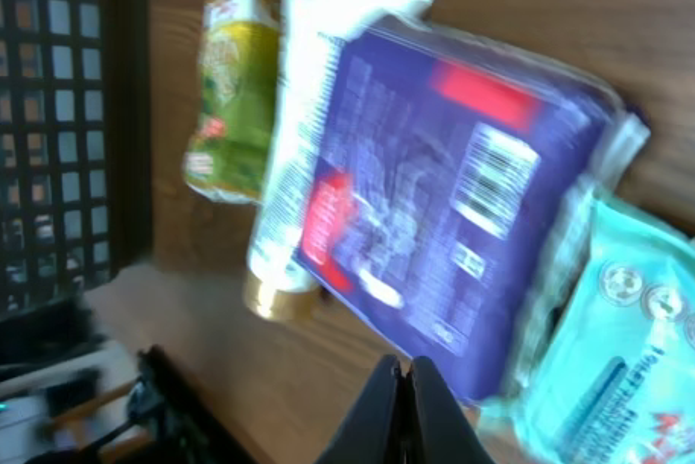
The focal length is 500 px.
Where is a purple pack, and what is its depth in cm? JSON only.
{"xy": [476, 134], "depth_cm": 17.1}
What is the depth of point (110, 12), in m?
0.437
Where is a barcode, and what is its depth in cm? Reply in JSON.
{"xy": [501, 157], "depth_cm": 16.6}
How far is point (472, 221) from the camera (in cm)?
17.6
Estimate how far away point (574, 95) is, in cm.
15.8
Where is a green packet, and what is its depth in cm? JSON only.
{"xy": [230, 142], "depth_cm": 29.7}
